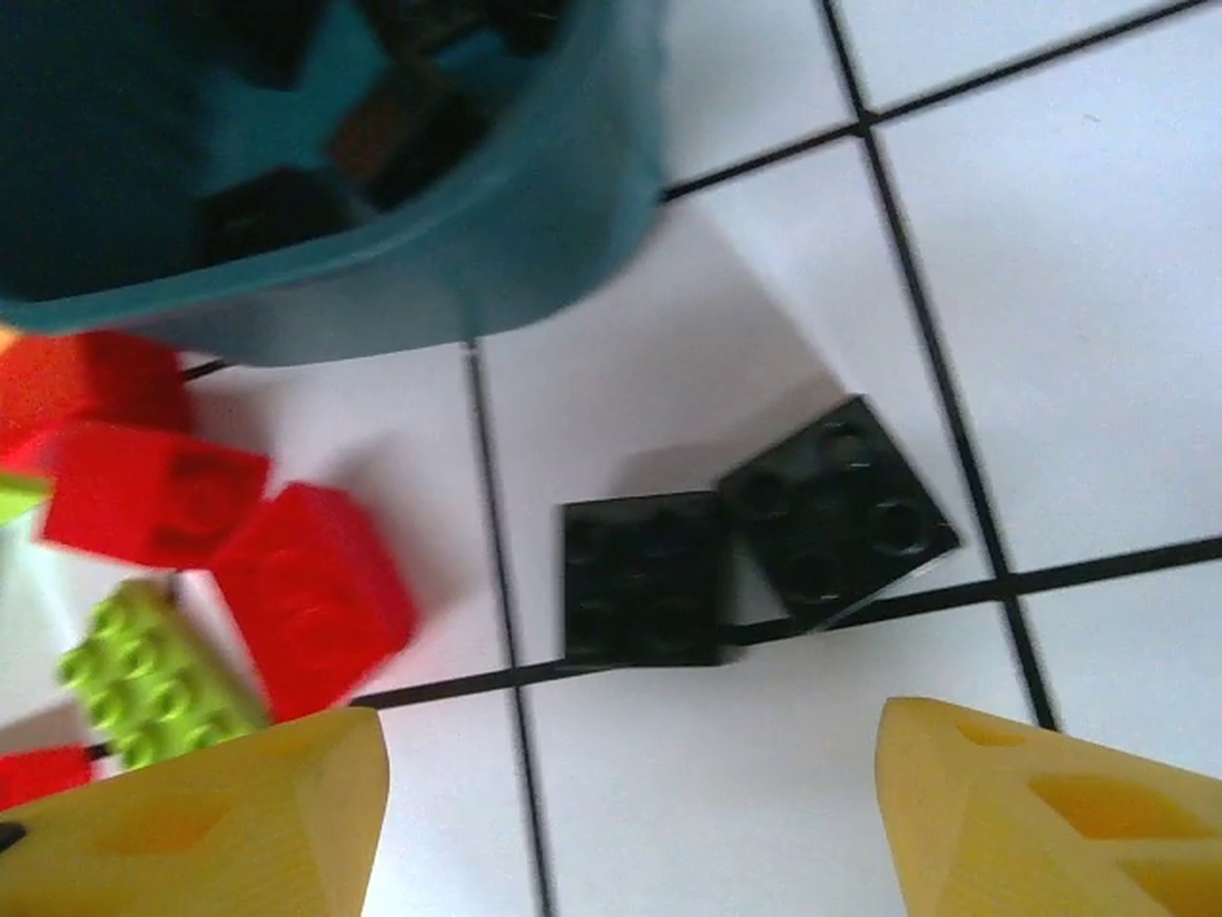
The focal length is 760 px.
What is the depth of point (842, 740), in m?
0.139
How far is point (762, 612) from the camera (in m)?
0.148
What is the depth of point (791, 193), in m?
0.163
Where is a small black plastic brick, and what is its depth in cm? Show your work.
Position in the image: (833, 514)
Opposite edges: (758, 563), (910, 468)
Apparent size = √((910 - 758)² + (563 - 468)²) = 179 px
Actual size ≈ 3.1 cm
Distance = focal length × actual size / apparent size = 760 × 3.1 / 179 = 13.2 cm
